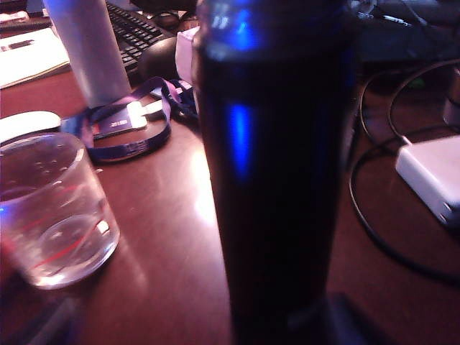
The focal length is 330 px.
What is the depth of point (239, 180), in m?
0.132
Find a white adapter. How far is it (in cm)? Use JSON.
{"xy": [427, 164], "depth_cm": 27.9}
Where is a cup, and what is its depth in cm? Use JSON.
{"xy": [60, 228], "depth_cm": 22.5}
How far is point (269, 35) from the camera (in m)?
0.100
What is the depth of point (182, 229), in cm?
28.5
